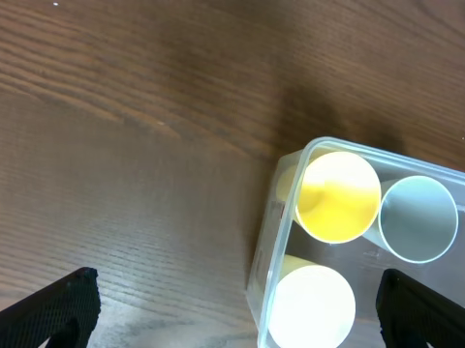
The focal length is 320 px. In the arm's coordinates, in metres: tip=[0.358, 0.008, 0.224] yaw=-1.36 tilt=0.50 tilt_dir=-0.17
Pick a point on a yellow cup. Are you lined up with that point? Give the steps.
Yellow cup: at (338, 206)
Where the gripper would land: (186, 208)
Gap right in the picture ≈ 0.147 m
Gap up in the picture ≈ 0.005 m
Picture right, in the arm's axes = (cos(yaw), sin(yaw)) = (cos(-1.36), sin(-1.36)) = (0.209, -0.978)
Picture up, in the arm's axes = (-sin(yaw), cos(yaw)) = (0.978, 0.209)
Move = gap right × picture right + gap up × picture up = 0.147 × (0.209, -0.978) + 0.005 × (0.978, 0.209) = (0.036, -0.143) m
New position = tip + move = (0.358, 0.008) + (0.036, -0.143) = (0.394, -0.135) m
Distance to move = √(0.036² + (-0.143)²) = 0.147 m
Lined up (within 0.02 m)? 0.147 ≥ 0.02, so no
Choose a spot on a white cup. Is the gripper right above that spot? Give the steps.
White cup: at (314, 305)
Where the gripper would land: (186, 208)
Gap right in the picture ≈ 0.098 m
Gap up in the picture ≈ -0.071 m
Picture right, in the arm's axes = (cos(yaw), sin(yaw)) = (cos(-1.36), sin(-1.36)) = (0.209, -0.978)
Picture up, in the arm's axes = (-sin(yaw), cos(yaw)) = (0.978, 0.209)
Move = gap right × picture right + gap up × picture up = 0.098 × (0.209, -0.978) + (-0.071) × (0.978, 0.209) = (-0.049, -0.111) m
New position = tip + move = (0.358, 0.008) + (-0.049, -0.111) = (0.309, -0.103) m
Distance to move = √((-0.049)² + (-0.111)²) = 0.121 m
Lined up (within 0.02 m)? 0.121 ≥ 0.02, so no
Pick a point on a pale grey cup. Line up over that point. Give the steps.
Pale grey cup: at (413, 230)
Where the gripper would land: (186, 208)
Gap right in the picture ≈ 0.218 m
Gap up in the picture ≈ -0.018 m
Picture right, in the arm's axes = (cos(yaw), sin(yaw)) = (cos(-1.36), sin(-1.36)) = (0.209, -0.978)
Picture up, in the arm's axes = (-sin(yaw), cos(yaw)) = (0.978, 0.209)
Move = gap right × picture right + gap up × picture up = 0.218 × (0.209, -0.978) + (-0.018) × (0.978, 0.209) = (0.028, -0.217) m
New position = tip + move = (0.358, 0.008) + (0.028, -0.217) = (0.386, -0.209) m
Distance to move = √(0.028² + (-0.217)²) = 0.219 m
Lined up before the move (within 0.02 m)? 0.219 ≥ 0.02, so no
